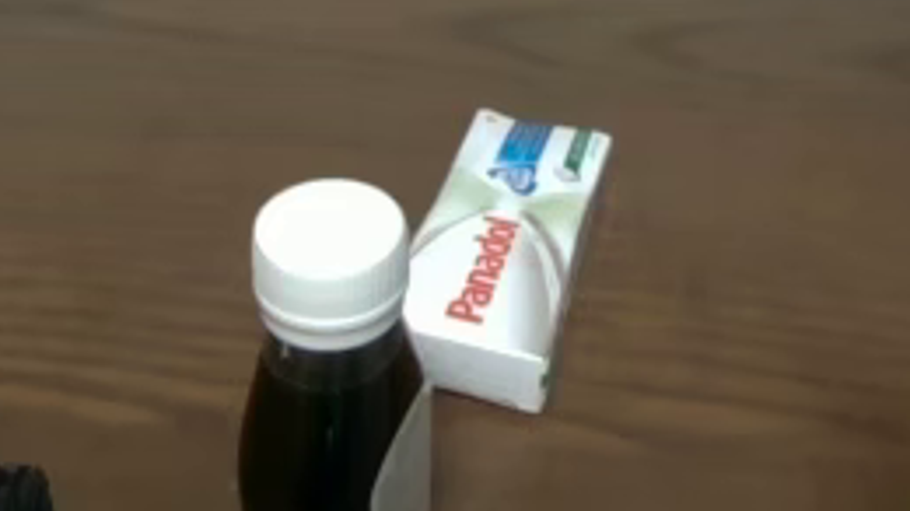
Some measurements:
> If the robot picked up the white cap at pixel x=327, y=229 and set it down at the small box at pixel x=505, y=229, would the object move farther from the camera or closer to the camera?
farther
> To drag the small box at pixel x=505, y=229 across to the bottle, does it go up or down in the image?
down
> For a robot that picked up the small box at pixel x=505, y=229, which way would it carry it to reach the bottle, left or right in the frame?
left
> left or right: which way does the small box at pixel x=505, y=229 go to reach the white cap at pixel x=327, y=229?
left
> When the bottle is the comparison point, does the small box at pixel x=505, y=229 sit closer to the camera or farther from it?
farther
> From the bottle, which vertical direction in the image leads to the white cap at pixel x=327, y=229? Say up or down.
up
> Is the white cap at pixel x=327, y=229 slimmer than 0.5 inches? Reply YES or NO.
NO
